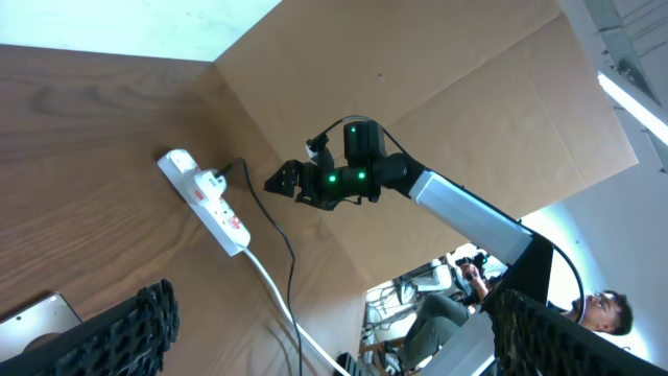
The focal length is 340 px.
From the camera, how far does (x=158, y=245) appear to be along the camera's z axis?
1.571ft

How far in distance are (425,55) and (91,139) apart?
711 mm

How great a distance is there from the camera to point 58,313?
12.88 inches

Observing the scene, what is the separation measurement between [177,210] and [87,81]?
241 millimetres

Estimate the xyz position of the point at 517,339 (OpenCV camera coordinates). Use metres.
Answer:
(0.047, 0.039, 0.087)

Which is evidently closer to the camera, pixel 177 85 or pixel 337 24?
pixel 177 85

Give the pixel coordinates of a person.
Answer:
(603,312)

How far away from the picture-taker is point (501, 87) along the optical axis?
2.670 feet

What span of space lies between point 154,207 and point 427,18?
713 millimetres

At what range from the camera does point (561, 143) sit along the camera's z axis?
829 millimetres

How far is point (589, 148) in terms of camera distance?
2.693 ft

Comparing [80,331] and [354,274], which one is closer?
[80,331]

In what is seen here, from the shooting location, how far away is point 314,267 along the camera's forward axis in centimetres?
84.0

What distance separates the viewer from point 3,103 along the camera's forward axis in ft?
1.302

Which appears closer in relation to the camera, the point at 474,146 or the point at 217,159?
the point at 217,159

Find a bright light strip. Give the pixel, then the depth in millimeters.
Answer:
(637,100), 2496 millimeters

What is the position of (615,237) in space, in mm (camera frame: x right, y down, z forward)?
(2693, 473, 3236)

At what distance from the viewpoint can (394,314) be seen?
2.359m

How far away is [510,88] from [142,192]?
812mm
